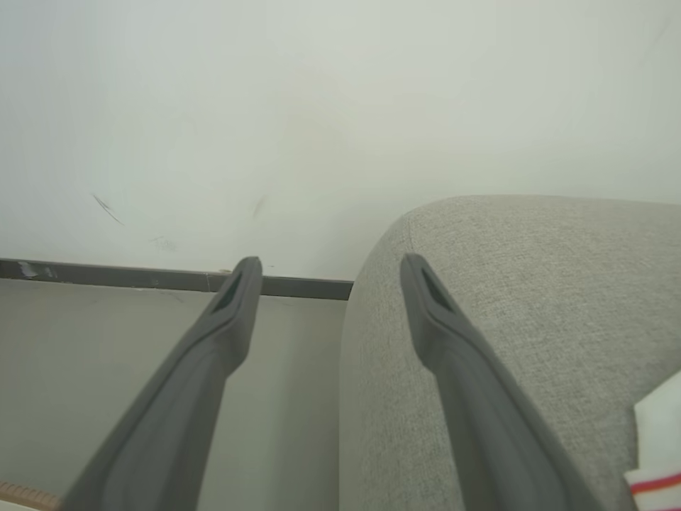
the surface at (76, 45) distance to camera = 45.6 cm.
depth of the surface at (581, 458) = 12.7 cm.
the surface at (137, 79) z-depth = 48.3 cm.
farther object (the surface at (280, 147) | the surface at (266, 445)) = The surface at (280, 147).
